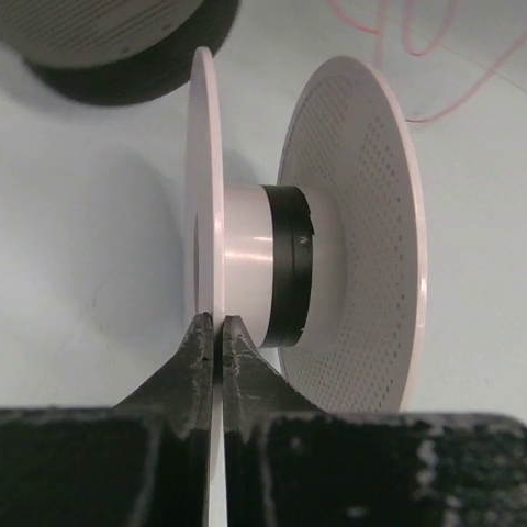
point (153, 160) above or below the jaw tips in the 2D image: above
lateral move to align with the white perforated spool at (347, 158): right 5 centimetres
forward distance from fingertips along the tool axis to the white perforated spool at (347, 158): 8 centimetres
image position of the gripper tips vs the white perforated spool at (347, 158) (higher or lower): lower
